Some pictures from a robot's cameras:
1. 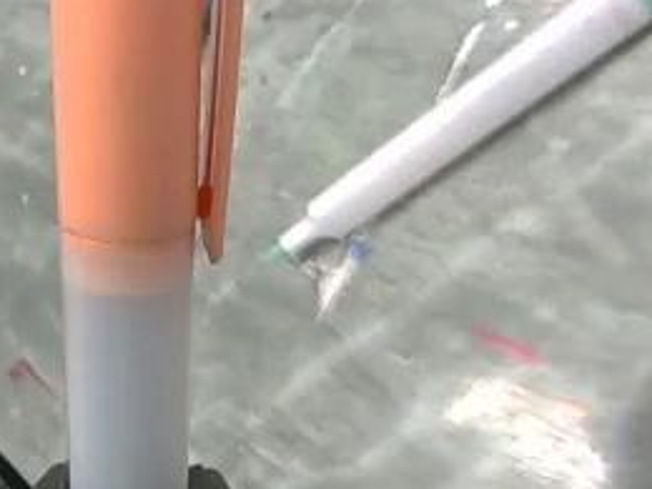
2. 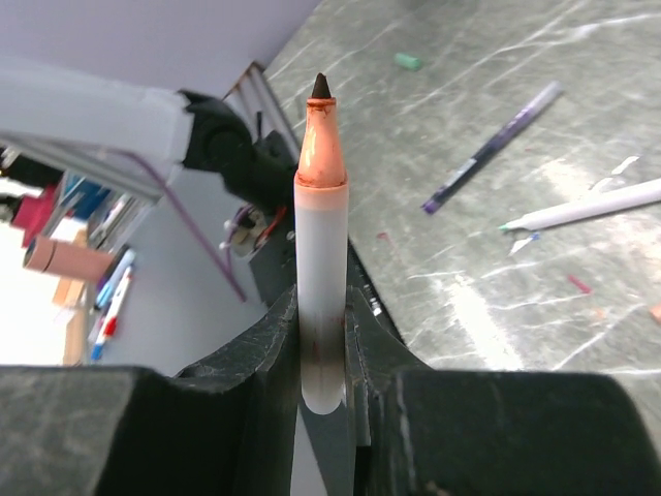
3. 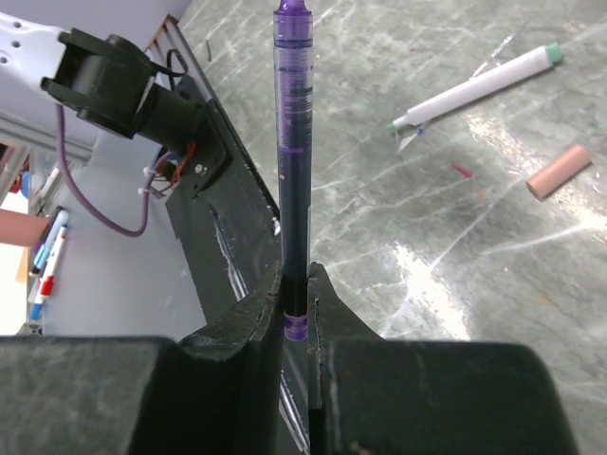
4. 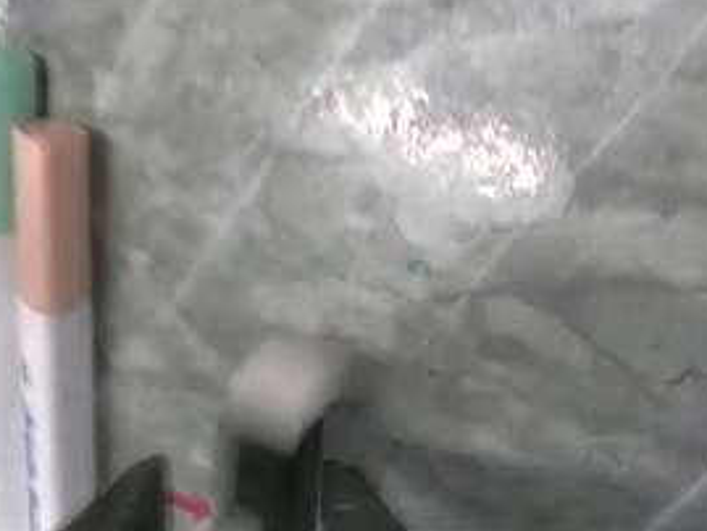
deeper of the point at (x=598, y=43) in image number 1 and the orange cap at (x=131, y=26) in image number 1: The point at (x=598, y=43) in image number 1
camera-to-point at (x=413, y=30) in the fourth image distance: 14.1 cm
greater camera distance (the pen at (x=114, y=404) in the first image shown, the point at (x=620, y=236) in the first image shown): The point at (x=620, y=236) in the first image shown
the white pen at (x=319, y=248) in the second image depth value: 10.7 cm
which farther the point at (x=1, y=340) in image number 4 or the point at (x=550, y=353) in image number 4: The point at (x=1, y=340) in image number 4
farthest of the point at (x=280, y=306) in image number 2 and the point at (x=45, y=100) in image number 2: The point at (x=45, y=100) in image number 2
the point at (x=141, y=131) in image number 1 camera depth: 9.2 cm
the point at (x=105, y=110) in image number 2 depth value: 34.2 cm
